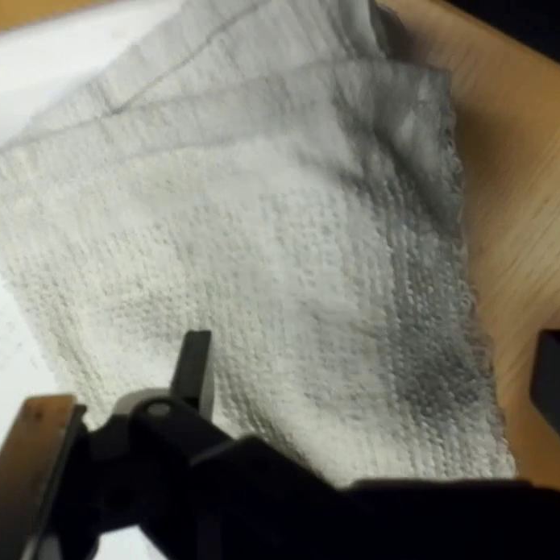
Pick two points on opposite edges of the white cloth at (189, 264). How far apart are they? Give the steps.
Real size ≈ 18.4 cm
Opposite edges: (14, 294), (460, 219)
Size in pixels = sqrt((460 - 14)^2 + (294 - 219)^2) = 452 px
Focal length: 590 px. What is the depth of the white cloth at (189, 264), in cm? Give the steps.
Depth = focal length * real size / size in pixels = 590 * 18.4 / 452 = 24.0 cm
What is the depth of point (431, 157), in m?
0.212
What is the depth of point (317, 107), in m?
0.194
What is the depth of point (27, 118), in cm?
23.9
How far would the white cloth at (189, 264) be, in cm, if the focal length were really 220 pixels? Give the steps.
Depth = focal length * real size / size in pixels = 220 * 18.4 / 452 = 9.0 cm
